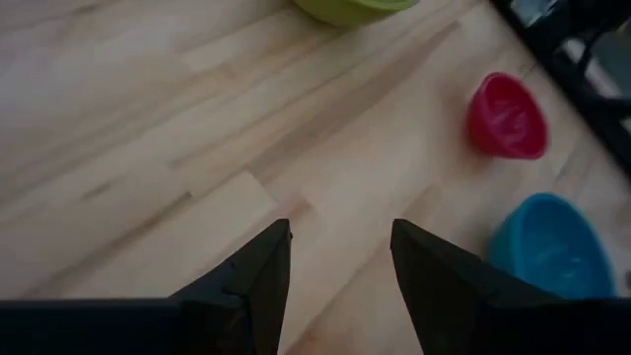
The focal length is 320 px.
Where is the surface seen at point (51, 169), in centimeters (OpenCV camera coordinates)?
(-18.8, -0.8, 22.3)

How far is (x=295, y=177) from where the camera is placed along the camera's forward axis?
0.974 ft

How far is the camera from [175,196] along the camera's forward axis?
25.0 cm

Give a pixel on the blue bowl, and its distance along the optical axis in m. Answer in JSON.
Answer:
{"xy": [549, 247], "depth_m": 0.364}

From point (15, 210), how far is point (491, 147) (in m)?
0.44

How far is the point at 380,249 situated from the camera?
12.20 inches

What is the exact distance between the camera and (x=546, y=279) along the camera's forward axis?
0.35 m

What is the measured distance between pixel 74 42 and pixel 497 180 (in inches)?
18.52

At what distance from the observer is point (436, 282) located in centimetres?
7.5

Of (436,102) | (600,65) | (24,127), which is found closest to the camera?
(24,127)

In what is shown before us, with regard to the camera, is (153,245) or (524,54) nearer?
(153,245)

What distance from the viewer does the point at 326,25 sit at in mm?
373

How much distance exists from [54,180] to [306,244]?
0.631 ft

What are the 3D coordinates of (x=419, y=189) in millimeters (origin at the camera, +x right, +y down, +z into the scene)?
(112, 10, 353)

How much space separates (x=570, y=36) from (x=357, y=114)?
1.405 feet

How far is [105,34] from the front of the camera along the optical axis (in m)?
0.27

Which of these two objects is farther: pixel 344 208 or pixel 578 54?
pixel 578 54

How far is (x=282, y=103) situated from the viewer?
0.32 m
